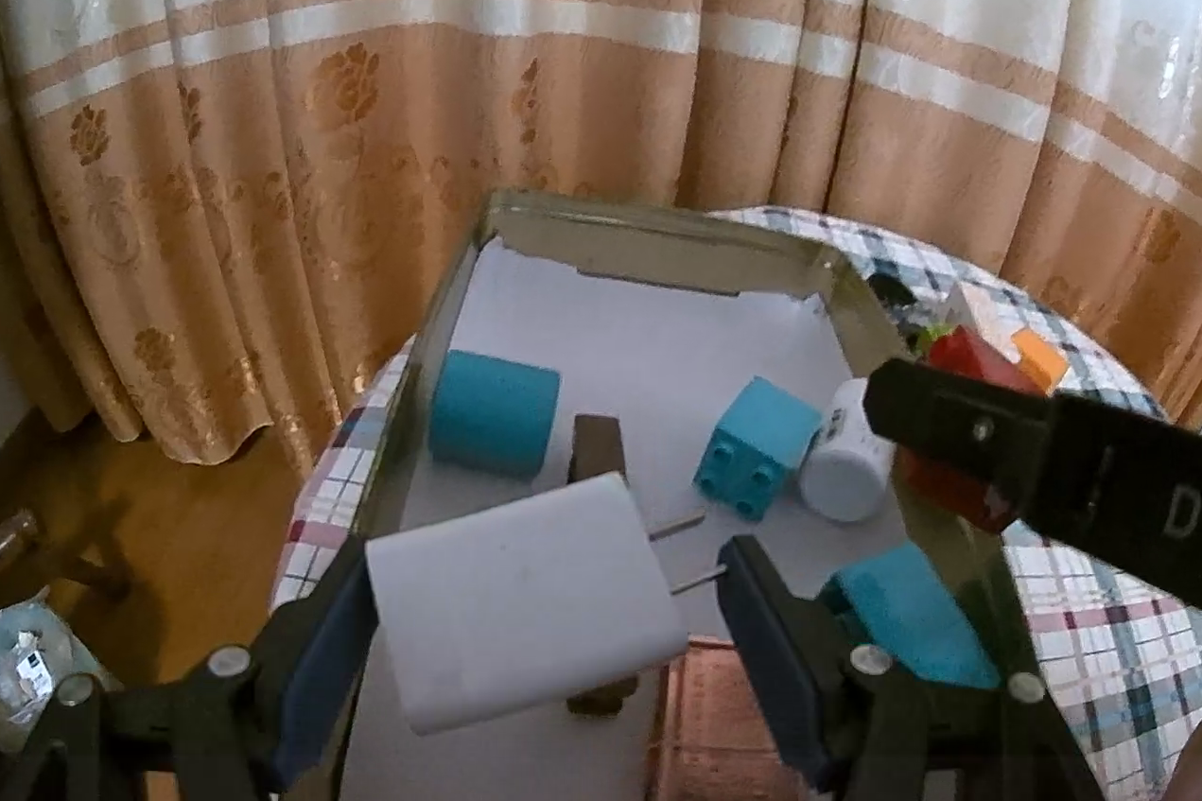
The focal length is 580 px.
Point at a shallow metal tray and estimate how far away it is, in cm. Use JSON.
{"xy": [414, 363], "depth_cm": 18.2}
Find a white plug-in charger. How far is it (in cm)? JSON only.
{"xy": [515, 600], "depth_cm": 9.7}
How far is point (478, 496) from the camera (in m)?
0.193
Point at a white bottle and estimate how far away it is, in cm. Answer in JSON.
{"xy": [845, 459], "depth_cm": 18.3}
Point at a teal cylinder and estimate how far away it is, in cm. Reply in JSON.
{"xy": [496, 412], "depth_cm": 18.1}
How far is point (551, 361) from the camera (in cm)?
25.1
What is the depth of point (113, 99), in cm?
48.5
